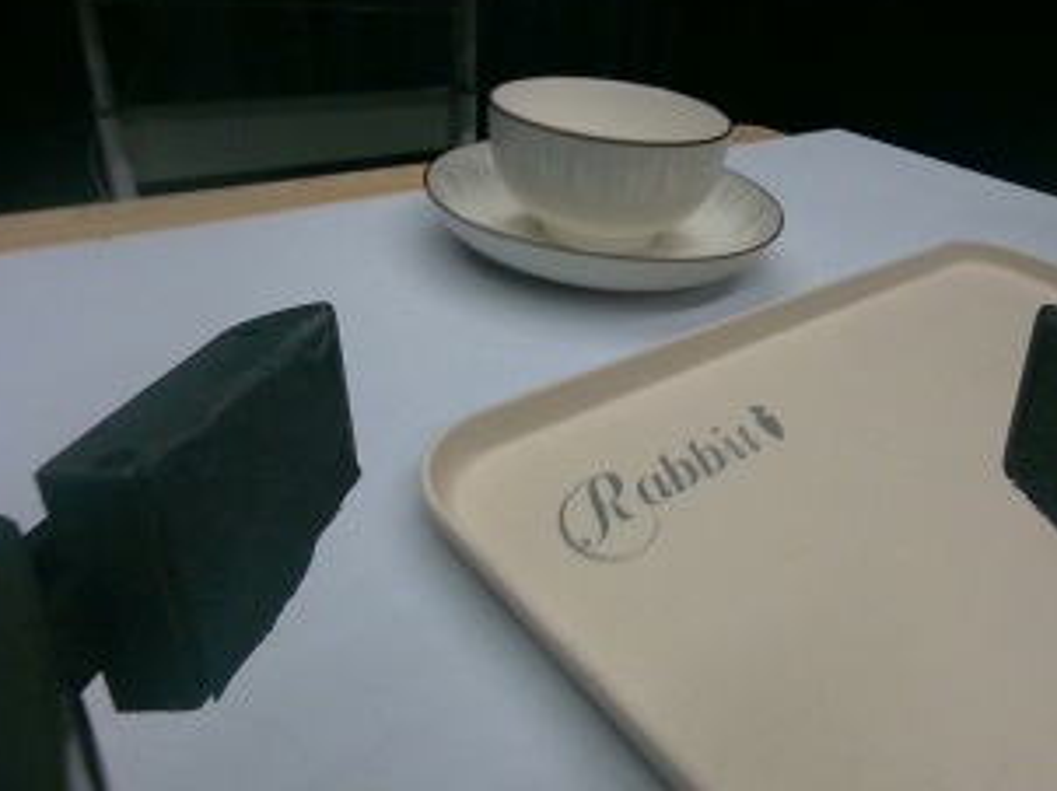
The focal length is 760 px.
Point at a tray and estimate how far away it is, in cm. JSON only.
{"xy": [736, 509], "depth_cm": 23.2}
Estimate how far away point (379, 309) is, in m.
0.32
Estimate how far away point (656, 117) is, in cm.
39.9
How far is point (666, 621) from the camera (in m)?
0.19
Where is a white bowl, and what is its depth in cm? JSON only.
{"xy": [607, 145], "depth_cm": 31.2}
